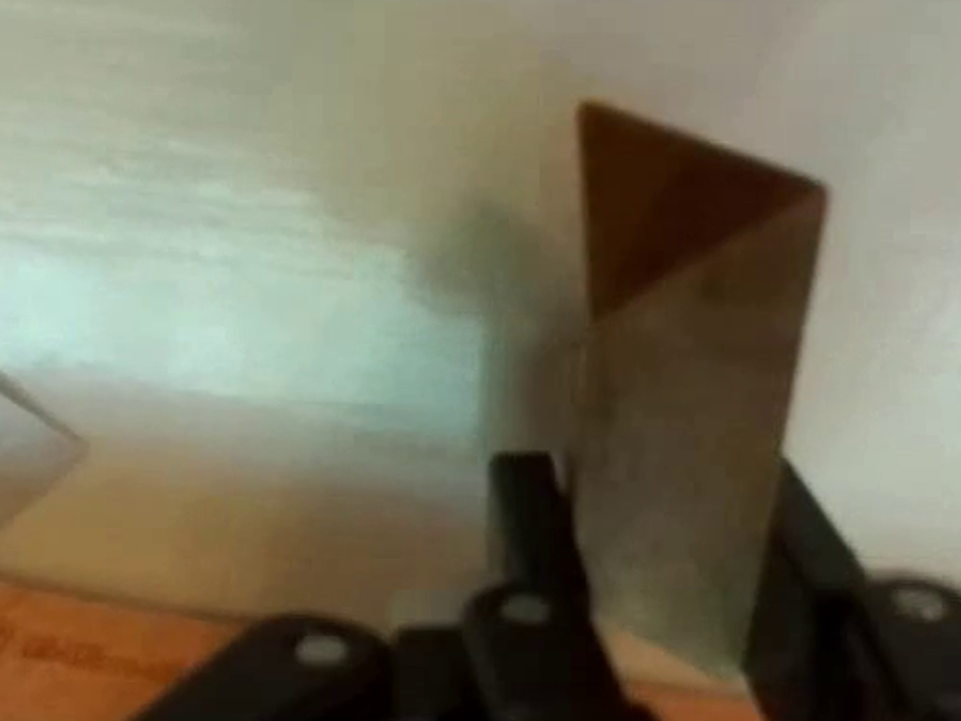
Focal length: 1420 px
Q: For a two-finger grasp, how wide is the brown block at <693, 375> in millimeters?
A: 22
